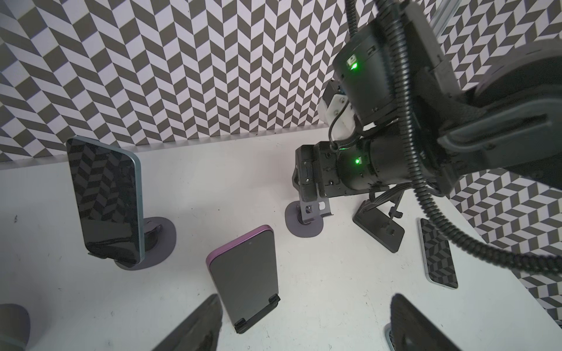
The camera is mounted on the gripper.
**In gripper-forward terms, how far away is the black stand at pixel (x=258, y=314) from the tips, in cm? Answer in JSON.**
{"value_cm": 12.8}

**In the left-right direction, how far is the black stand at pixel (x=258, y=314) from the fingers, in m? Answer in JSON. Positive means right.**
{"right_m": -0.066}

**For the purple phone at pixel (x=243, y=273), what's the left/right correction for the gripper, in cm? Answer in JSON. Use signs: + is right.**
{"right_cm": -6.6}

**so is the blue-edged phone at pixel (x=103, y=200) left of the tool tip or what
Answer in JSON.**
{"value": true}

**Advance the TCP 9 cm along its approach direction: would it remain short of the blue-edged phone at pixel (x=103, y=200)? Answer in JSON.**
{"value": true}

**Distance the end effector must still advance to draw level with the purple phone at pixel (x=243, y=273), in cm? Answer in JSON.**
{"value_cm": 10.0}

